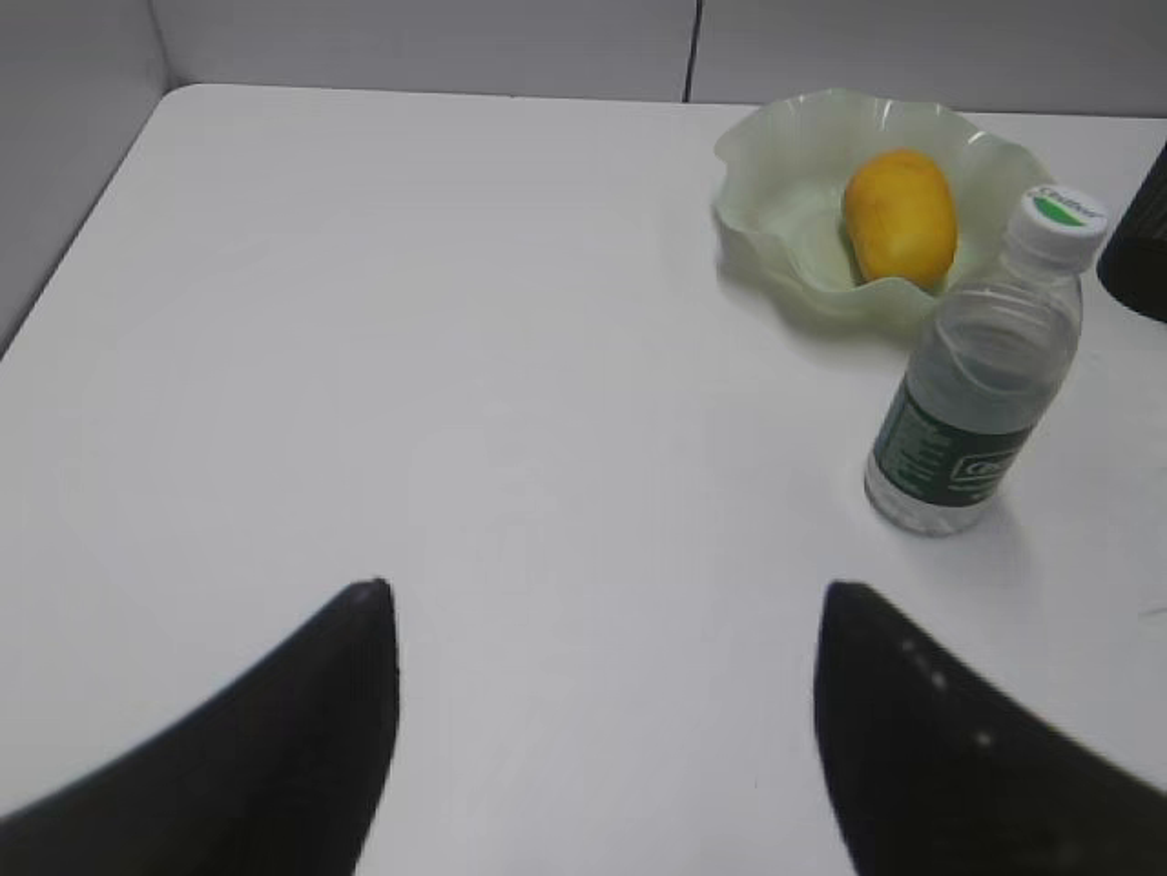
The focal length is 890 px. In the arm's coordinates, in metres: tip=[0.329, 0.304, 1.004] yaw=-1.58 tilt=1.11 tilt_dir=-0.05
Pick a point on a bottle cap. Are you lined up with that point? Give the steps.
Bottle cap: pixel (1054, 223)
Where the gripper would land if lowered straight down: below the image
Error right in the image ≈ 0.166 m
Error up in the image ≈ 0.208 m
Image right, in the arm's axes = (cos(yaw), sin(yaw)) = (cos(-1.58), sin(-1.58)) = (-0.009, -1.000)
Image up, in the arm's axes = (-sin(yaw), cos(yaw)) = (1.000, -0.009)
Move = error right · image right + error up · image up = 0.166 · (-0.009, -1.000) + 0.208 · (1.000, -0.009) = (0.207, -0.168) m
Goal = tip + move = (0.329, 0.304) + (0.207, -0.168) = (0.536, 0.136) m
Distance to move = √(0.207² + (-0.168)²) = 0.267 m
Lined up (within 0.02 m)? 0.267 ≥ 0.02, so no
